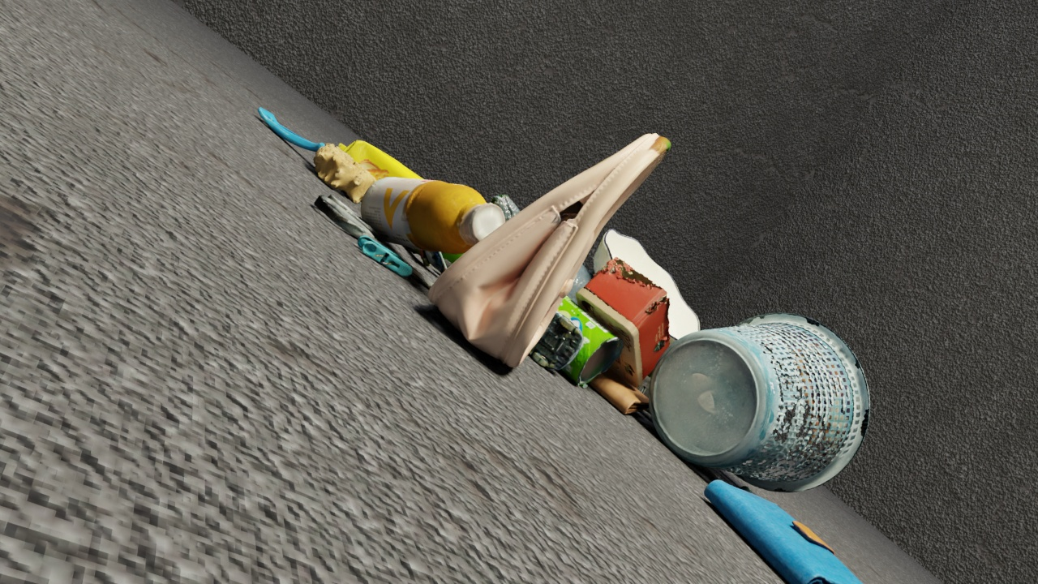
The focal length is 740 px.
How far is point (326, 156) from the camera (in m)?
0.937
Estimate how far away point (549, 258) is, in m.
0.598
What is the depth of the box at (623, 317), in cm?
87.4
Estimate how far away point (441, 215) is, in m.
0.680
